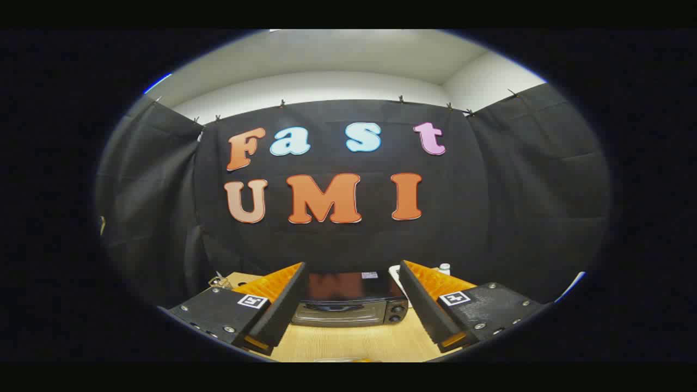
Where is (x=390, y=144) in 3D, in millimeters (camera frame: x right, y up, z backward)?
(187, 338, -830)

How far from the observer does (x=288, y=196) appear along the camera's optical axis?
80.7cm

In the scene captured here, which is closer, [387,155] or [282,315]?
[282,315]

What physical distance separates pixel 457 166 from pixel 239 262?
4.483ft

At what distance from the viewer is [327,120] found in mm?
824

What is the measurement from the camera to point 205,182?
0.78 m

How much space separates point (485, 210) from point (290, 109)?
1.30 meters

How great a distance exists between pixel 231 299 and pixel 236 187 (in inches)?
36.83

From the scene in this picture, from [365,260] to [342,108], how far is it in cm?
90.6

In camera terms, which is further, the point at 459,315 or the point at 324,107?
the point at 324,107

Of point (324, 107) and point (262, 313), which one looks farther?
point (324, 107)

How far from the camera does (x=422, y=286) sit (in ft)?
0.32

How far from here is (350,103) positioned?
0.84m

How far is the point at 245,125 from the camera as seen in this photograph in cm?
81.3

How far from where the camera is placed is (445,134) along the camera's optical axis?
2.814 ft

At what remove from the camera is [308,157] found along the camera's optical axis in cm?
81.3

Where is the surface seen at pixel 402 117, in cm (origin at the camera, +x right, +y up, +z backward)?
(26.6, 54.4, -84.8)
